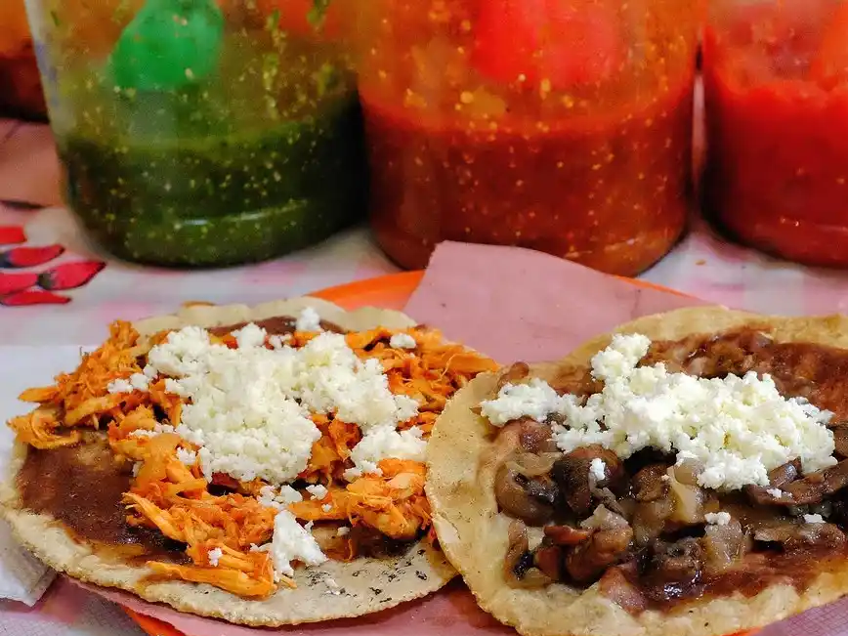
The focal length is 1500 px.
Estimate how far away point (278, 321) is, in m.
0.42
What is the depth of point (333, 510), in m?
0.34
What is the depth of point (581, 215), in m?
0.43
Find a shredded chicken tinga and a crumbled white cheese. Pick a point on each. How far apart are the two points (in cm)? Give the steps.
Shredded chicken tinga: pixel (233, 501), depth ~ 34.1 cm
Crumbled white cheese: pixel (678, 418), depth ~ 34.2 cm
Difference in the image plane ~ 10.3 cm
Depth difference = 34.2 - 34.1 = 0.1 cm
Distance = sqrt(difference in the image plane**2 + depth difference**2) = sqrt(10.3**2 + 0.1**2) = 10.3 cm
